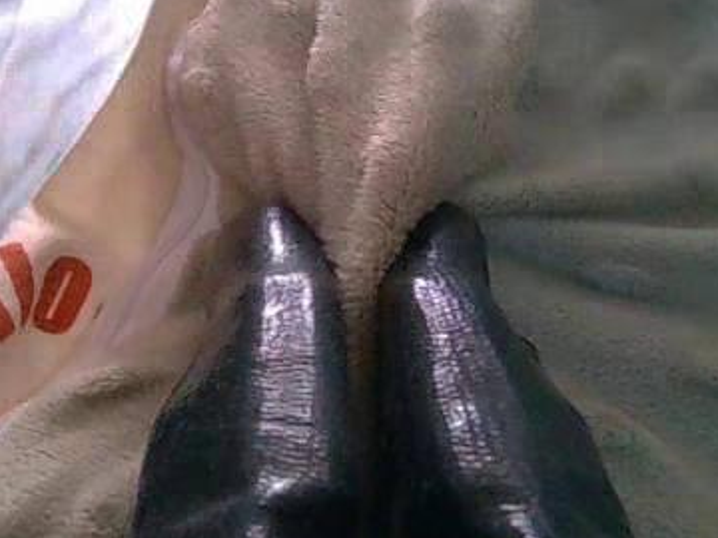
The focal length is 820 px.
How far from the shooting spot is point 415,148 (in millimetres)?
88

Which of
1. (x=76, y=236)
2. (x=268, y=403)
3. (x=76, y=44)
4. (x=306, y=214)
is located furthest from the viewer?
(x=76, y=44)

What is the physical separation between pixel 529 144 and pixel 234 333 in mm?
58

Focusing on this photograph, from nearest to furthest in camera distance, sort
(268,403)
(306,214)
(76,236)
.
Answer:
(268,403), (306,214), (76,236)

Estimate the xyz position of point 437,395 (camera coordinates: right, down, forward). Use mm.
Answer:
(6, 10, 66)

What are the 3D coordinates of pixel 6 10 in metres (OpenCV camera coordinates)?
(-0.442, -0.324, 0.967)

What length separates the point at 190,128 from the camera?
0.111 metres

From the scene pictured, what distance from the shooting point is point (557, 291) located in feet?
0.350

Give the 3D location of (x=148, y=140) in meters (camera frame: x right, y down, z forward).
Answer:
(-0.037, -0.023, 0.140)

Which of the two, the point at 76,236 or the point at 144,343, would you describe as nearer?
the point at 144,343

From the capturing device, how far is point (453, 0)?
10.2 cm

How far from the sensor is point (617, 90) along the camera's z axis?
11.7 centimetres

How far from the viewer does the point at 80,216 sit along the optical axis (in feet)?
0.476

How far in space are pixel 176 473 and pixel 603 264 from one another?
6.6cm

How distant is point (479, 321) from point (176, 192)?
0.231ft

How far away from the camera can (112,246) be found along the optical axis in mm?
138

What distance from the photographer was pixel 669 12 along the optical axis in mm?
124

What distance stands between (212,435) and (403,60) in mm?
53

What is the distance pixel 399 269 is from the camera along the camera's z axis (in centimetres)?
7.7

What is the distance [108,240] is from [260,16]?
0.054 m

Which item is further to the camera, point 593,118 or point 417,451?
point 593,118

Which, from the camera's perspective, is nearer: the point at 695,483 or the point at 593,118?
the point at 695,483
